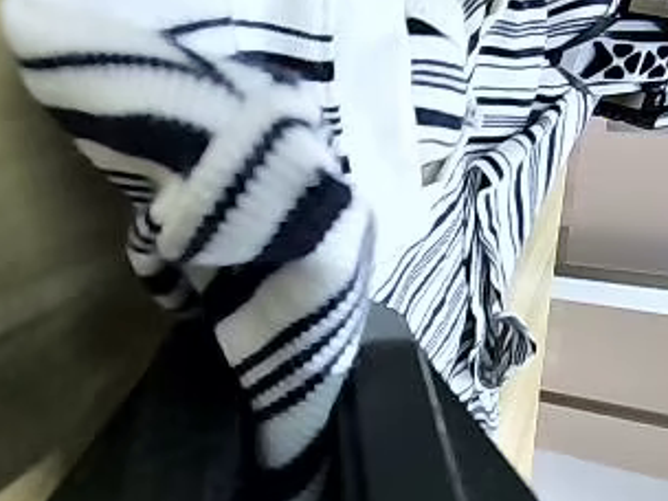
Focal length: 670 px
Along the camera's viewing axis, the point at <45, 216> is 73 mm out.
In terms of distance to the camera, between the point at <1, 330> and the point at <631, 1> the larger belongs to the point at <631, 1>.
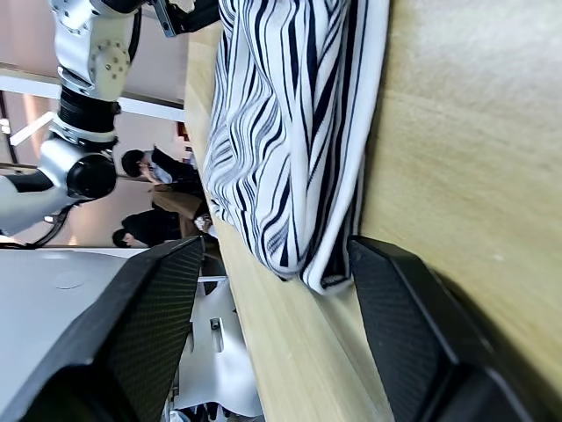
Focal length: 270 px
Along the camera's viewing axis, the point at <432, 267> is 75 mm out.
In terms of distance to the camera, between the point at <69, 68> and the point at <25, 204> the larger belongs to the point at <25, 204>.
